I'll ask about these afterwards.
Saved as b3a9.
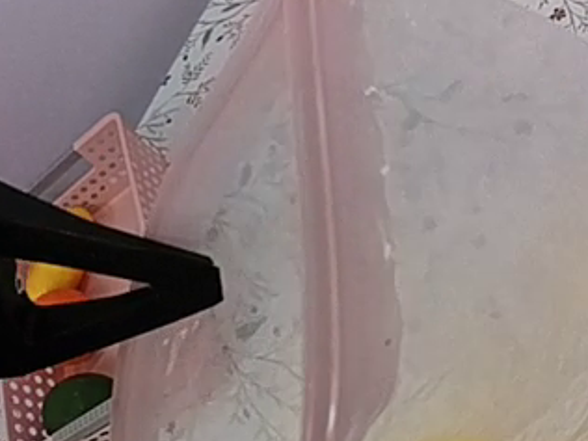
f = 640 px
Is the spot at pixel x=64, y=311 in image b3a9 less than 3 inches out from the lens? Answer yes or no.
no
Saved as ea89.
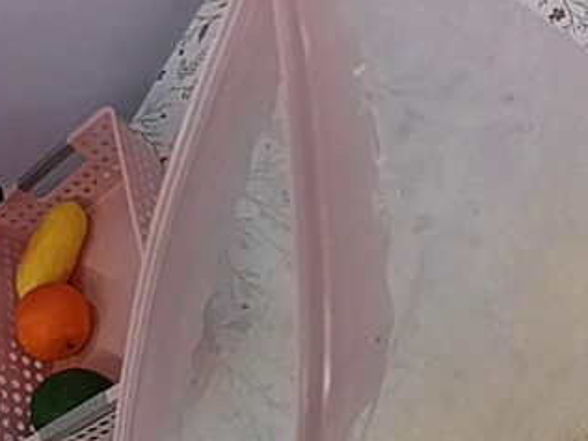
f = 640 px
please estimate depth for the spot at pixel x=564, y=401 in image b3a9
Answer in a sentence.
The spot at pixel x=564, y=401 in image b3a9 sits about 12.7 inches away.
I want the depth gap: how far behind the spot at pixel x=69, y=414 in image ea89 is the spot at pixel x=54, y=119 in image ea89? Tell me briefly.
About 9.6 inches.
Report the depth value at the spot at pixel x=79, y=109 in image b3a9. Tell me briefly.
Depth: 28.3 inches.
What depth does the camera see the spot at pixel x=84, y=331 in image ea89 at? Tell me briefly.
22.4 inches from the camera.
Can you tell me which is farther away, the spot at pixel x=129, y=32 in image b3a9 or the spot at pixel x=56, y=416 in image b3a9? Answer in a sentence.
That would be the spot at pixel x=129, y=32 in image b3a9.
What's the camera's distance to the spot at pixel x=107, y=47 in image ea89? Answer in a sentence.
It's about 28.6 inches away.
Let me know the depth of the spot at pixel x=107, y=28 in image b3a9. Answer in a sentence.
It's 28.3 inches away.
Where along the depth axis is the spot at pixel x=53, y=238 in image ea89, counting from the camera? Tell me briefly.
Roughly 24.0 inches.
